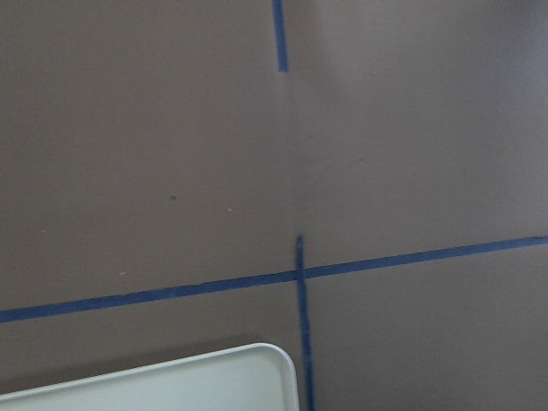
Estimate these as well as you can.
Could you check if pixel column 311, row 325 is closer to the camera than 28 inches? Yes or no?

yes

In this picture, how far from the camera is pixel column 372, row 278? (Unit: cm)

43 centimetres

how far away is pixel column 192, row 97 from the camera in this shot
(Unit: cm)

40 centimetres

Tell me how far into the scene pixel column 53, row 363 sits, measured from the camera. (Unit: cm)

35 centimetres

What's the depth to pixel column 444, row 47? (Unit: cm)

48 centimetres

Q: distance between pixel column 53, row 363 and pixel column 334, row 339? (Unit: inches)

10 inches

